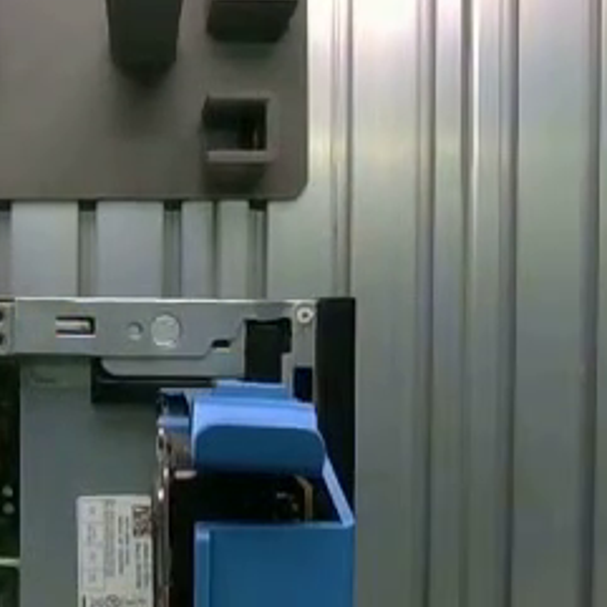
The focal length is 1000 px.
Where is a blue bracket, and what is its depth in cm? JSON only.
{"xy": [273, 585], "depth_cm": 12.6}
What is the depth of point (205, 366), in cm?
29.7
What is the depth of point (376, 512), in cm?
47.3
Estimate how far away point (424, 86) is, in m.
0.473
